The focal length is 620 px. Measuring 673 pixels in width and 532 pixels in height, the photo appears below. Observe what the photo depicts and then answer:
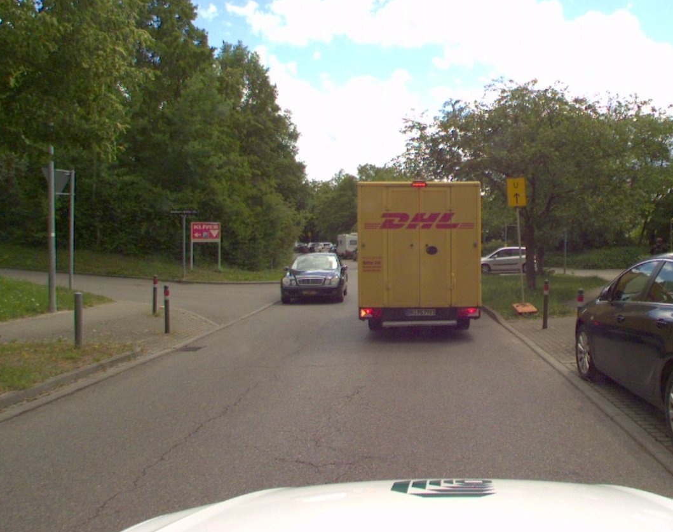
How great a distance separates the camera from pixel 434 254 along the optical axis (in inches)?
398

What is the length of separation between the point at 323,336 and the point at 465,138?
7.41 meters

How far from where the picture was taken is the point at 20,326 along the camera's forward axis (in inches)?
472

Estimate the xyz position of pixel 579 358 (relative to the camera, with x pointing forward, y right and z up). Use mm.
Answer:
(6984, 2907, -1084)

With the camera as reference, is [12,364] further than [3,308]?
No

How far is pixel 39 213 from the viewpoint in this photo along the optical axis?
90.6ft

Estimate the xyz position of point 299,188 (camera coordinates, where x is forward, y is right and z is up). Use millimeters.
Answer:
(38914, -1959, 4764)

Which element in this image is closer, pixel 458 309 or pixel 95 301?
pixel 458 309

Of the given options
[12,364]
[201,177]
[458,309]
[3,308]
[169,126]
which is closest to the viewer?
[12,364]

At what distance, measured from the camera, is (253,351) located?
9644mm

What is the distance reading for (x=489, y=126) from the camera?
15.9m

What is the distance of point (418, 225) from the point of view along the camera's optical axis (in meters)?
10.1

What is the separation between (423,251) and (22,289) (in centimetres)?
994

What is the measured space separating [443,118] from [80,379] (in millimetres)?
13213

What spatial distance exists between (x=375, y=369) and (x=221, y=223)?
21830mm

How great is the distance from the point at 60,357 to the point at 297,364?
9.87 feet

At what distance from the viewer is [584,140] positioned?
51.6 feet

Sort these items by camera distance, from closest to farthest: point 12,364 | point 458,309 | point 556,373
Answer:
point 556,373
point 12,364
point 458,309

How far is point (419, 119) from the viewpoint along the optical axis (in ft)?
62.9

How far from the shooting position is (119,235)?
27584mm

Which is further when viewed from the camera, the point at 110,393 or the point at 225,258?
the point at 225,258

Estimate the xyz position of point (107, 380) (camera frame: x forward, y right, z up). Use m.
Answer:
(7.97, -2.64, -1.33)

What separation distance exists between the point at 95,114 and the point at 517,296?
37.8ft
